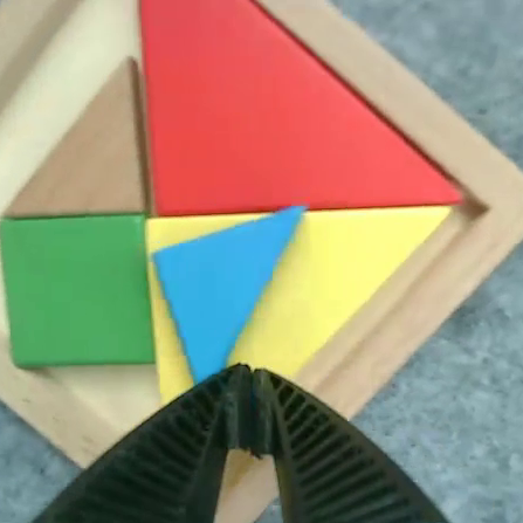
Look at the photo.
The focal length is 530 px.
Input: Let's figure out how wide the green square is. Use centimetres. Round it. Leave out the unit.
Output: 3
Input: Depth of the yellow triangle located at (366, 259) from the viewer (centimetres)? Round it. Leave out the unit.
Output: 12
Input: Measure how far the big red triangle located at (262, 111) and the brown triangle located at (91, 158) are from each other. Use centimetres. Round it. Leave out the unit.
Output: 4
